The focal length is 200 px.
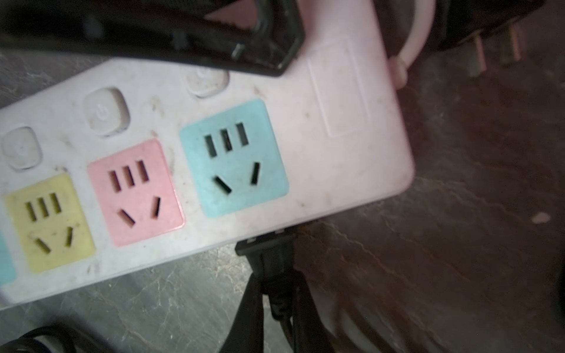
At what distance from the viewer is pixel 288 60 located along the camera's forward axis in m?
0.06

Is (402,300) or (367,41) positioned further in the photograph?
(402,300)

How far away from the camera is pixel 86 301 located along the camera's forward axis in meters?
0.12

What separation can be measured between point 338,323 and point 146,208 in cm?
11.1

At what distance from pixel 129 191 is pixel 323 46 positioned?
0.09 metres

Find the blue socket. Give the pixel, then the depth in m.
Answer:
[234, 159], 0.074 m

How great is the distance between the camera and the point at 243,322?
63 mm

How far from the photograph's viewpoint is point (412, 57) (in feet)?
0.26

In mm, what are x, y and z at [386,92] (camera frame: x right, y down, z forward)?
(37, -26, 67)

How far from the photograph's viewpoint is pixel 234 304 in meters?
0.11

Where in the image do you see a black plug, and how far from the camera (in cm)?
(265, 259), 8.4 cm

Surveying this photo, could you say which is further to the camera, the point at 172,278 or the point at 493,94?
the point at 172,278

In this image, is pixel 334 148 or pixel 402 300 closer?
pixel 334 148

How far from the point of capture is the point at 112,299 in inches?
4.73

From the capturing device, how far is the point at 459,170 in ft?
0.31

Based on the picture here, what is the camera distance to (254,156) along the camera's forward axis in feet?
0.24

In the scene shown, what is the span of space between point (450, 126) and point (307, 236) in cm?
8.5

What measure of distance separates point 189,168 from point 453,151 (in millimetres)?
119

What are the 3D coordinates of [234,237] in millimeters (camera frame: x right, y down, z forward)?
(-17, 23, 77)
